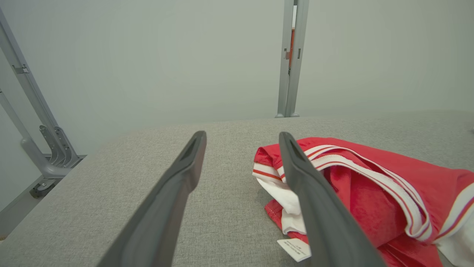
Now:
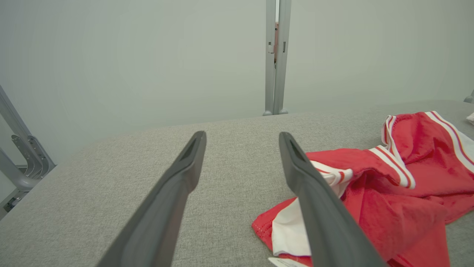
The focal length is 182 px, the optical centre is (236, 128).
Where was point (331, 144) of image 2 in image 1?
hidden
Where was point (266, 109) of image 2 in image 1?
[279, 112]
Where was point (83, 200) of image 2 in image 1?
[121, 182]
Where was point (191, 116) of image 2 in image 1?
[207, 115]
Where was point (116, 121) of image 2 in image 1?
[136, 117]
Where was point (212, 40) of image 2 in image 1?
[231, 45]
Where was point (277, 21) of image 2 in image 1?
[293, 27]
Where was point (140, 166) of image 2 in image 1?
[169, 156]
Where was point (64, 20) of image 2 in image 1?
[97, 22]
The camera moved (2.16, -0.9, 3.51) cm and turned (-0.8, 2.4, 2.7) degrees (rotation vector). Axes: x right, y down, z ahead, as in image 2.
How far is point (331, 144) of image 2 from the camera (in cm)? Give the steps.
Match in image 1: hidden, so can't triangulate
Depth by eye ≈ 31.1 cm
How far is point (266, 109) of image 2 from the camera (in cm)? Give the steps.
Match in image 1: (279, 112)
Lens distortion: small
Corrected for the turn = (279, 112) rotated by (0.8, -2.4, -2.7) degrees = (270, 108)
Parallax in x = 270 - 266 = 4 px, too small to triangulate
Depth by eye ≈ 74.5 cm
